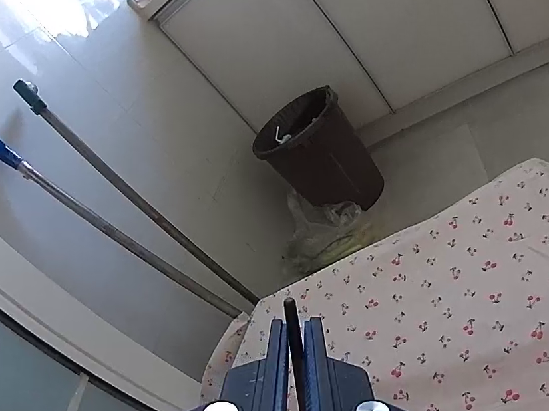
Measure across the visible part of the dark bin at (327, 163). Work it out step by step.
True span: about 21.3 cm
Edges: (285, 179), (359, 138)
Span in pixels = sqrt((359 - 285)^2 + (179 - 138)^2) = 85 px
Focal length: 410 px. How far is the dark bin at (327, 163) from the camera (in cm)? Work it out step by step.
Distance = focal length * true span / span in pixels = 410 * 21.3 / 85 = 102.7 cm
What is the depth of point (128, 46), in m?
0.919
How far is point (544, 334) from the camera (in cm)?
32.3
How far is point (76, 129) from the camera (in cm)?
71.5
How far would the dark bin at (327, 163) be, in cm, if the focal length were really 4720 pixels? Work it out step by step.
Distance = focal length * true span / span in pixels = 4720 * 21.3 / 85 = 1182.8 cm
